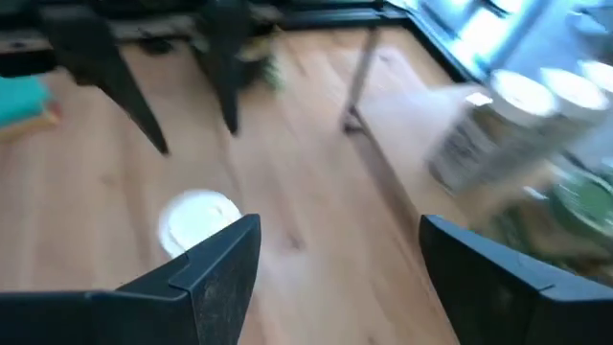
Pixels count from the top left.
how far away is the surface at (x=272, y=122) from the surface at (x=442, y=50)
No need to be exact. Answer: roughly 320 mm
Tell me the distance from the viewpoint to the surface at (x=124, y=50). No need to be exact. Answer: That's 403 mm.
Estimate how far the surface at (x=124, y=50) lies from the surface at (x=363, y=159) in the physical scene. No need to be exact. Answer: Approximately 343 mm.
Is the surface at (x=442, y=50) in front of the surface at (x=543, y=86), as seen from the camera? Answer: no
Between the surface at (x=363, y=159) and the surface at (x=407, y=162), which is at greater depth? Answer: Probably the surface at (x=363, y=159).
